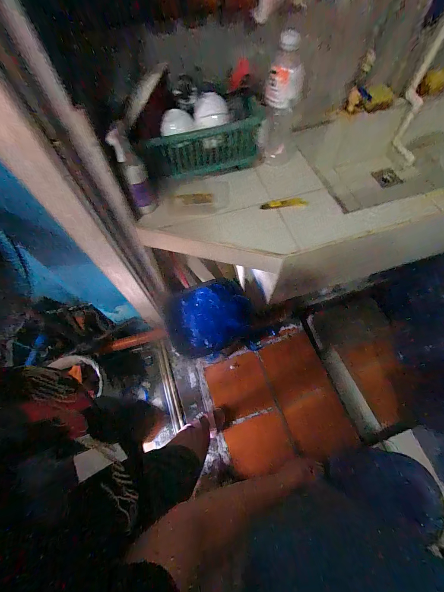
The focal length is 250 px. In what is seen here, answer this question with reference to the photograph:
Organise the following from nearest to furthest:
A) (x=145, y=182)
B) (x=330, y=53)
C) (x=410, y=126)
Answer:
(x=145, y=182) < (x=330, y=53) < (x=410, y=126)

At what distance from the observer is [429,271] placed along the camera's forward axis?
1078 millimetres

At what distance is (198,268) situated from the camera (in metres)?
1.168

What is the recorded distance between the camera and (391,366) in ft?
3.846

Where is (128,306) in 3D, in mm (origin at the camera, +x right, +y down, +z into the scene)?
(-425, 52, 1121)

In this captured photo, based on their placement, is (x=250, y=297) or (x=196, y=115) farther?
(x=250, y=297)

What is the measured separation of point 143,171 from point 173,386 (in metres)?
1.010

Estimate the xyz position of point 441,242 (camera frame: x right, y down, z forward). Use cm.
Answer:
(83.8, -19.8, 94.3)

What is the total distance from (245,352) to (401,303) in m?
0.785

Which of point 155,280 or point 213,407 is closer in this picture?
point 155,280

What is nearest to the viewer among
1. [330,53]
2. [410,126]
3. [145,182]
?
[145,182]

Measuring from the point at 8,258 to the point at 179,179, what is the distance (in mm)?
519

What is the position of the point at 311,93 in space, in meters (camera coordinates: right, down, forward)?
(0.304, -0.677, 0.867)

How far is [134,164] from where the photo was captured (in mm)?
628

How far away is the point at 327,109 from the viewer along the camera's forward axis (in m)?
0.926

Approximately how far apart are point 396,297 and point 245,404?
0.894 metres

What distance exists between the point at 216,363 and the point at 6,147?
1083mm

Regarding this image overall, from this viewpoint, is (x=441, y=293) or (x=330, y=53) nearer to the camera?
(x=330, y=53)

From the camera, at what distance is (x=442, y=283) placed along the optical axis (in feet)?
3.408

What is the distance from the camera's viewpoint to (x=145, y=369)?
134.9 centimetres

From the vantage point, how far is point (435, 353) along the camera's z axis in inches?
41.93

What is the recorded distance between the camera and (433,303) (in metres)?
1.064

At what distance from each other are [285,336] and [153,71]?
1168mm
